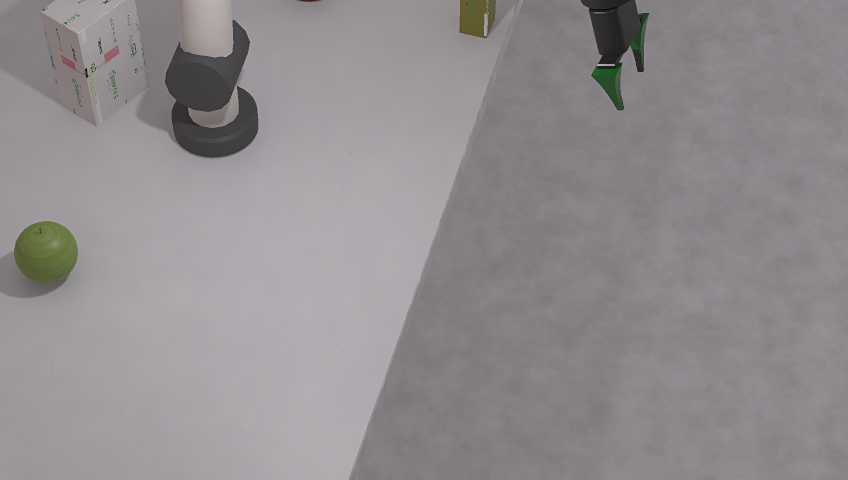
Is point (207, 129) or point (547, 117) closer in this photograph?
point (207, 129)

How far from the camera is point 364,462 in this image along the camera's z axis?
2.83 meters

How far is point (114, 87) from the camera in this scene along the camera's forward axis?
2.21 m

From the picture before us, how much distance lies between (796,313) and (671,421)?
1.146 feet

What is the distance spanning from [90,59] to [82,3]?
0.236 ft

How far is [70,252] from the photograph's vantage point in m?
2.01

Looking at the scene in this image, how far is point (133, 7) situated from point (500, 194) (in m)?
1.22

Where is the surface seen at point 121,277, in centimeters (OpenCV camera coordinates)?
(-37.3, 4.6, 204.7)

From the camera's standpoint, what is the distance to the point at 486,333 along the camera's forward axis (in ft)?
9.90

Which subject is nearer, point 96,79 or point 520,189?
point 96,79

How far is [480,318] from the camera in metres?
3.04

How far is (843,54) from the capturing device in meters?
3.51

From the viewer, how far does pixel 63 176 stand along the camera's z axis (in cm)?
215.9

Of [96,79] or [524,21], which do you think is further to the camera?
[524,21]

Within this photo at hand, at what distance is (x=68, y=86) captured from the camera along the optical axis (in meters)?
2.20

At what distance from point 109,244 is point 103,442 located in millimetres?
299

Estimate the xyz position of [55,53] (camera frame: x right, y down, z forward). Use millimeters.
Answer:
(-480, -243, 2165)
